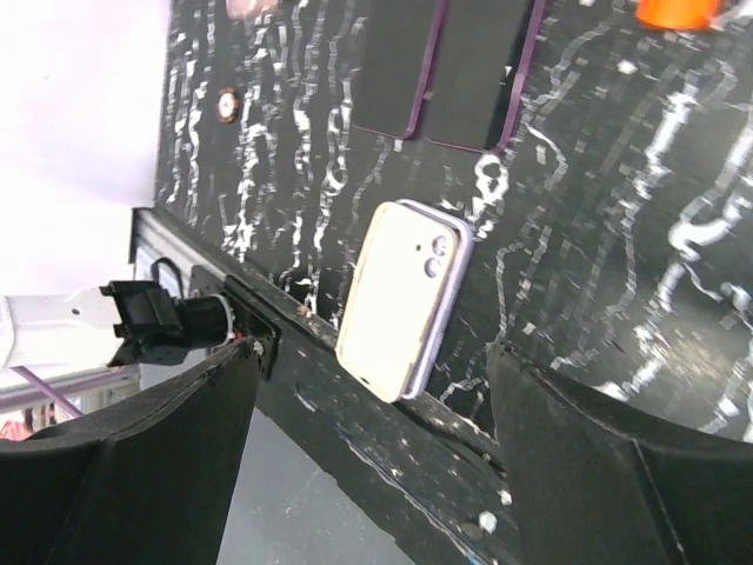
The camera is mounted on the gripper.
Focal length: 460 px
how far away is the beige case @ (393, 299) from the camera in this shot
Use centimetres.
37.0 cm
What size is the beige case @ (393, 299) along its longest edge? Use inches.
6.0 in
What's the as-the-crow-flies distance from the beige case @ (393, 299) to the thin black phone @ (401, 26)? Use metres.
0.213 m
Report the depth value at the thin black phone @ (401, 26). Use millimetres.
357 mm
